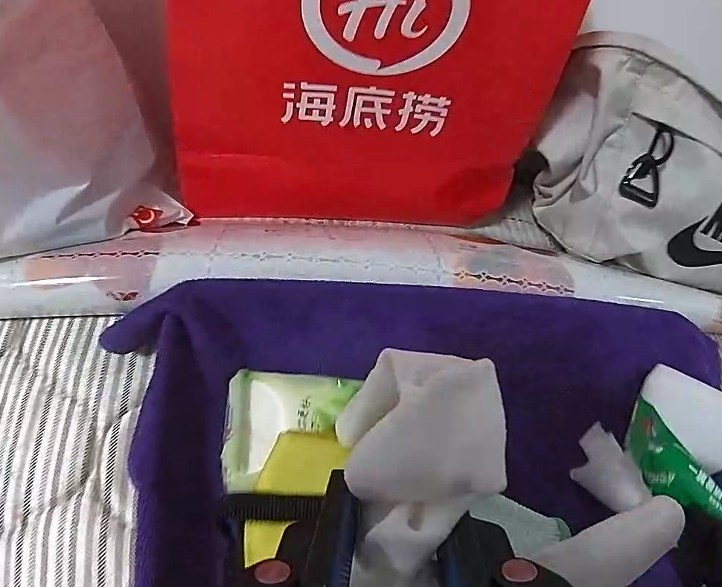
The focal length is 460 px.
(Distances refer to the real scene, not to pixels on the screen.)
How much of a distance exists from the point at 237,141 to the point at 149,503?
20.5 cm

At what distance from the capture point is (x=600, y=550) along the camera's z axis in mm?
106

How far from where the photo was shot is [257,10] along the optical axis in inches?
7.85

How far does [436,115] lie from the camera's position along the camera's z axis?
25.8 cm

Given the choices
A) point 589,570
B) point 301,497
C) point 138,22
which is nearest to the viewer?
point 589,570

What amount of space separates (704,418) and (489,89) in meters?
0.22

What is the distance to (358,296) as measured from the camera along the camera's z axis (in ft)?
0.76

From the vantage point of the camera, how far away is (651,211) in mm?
285

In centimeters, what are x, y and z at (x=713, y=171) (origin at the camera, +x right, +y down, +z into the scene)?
(26.5, -10.8, 26.7)

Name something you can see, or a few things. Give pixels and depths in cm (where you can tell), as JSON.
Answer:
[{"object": "wet-wipe pack", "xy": [280, 418]}, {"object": "purple towel", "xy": [422, 321], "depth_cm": 24.0}, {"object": "grey sock", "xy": [429, 440], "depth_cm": 10.0}]

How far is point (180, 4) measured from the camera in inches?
7.45

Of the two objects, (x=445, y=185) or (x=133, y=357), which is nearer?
(x=133, y=357)

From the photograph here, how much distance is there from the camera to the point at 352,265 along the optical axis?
0.24 m

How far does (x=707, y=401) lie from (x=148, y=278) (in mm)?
305

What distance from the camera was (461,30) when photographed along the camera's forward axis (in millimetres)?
216

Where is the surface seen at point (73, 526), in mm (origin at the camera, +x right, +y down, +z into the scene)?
(-138, 101, 162)

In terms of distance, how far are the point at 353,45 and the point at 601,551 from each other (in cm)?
25.0

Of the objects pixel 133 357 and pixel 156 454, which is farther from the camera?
pixel 133 357
